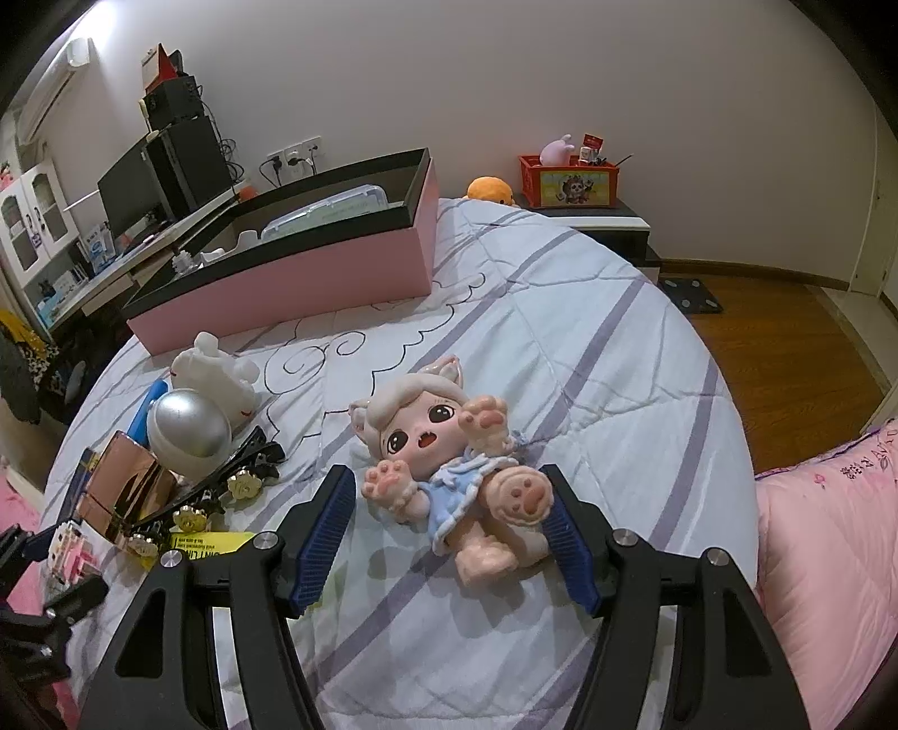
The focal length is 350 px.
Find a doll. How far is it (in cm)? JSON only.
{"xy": [447, 470], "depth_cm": 9.6}
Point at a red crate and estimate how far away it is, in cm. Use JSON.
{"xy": [584, 186], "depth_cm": 94.4}
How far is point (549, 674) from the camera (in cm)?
6.8
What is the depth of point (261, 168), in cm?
105.9
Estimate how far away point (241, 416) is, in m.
0.158
